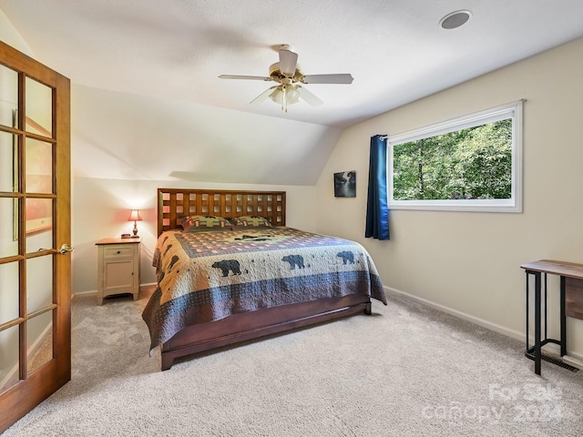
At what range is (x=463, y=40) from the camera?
2090 millimetres

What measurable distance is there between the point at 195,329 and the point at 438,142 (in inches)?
127

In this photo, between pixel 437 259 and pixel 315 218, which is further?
pixel 315 218

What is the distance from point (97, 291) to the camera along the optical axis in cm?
324

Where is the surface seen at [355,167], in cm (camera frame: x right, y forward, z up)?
(101, 428, 81)

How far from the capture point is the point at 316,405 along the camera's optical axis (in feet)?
5.35

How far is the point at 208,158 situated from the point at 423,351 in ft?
11.9

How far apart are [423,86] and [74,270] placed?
15.8ft

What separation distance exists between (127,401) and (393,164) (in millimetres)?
3706

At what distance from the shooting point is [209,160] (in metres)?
4.17

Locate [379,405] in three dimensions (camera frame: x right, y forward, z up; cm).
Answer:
(53, 163, -112)

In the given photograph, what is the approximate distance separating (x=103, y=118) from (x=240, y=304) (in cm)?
280

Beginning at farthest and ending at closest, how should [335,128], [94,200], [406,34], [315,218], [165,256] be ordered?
1. [315,218]
2. [335,128]
3. [94,200]
4. [165,256]
5. [406,34]

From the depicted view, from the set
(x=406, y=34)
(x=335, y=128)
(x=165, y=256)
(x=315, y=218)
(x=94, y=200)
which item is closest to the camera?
(x=406, y=34)

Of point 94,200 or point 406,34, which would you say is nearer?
point 406,34

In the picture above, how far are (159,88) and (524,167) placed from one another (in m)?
3.66

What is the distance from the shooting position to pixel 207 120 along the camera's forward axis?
3.63 metres

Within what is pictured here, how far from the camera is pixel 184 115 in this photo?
11.4 feet

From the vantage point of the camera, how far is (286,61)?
1950 millimetres

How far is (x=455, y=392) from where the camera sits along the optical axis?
5.71ft

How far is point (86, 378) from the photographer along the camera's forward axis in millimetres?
1864

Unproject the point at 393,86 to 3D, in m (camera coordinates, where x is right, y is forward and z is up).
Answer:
(1.08, 2.90, 1.40)

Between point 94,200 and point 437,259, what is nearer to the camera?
point 437,259
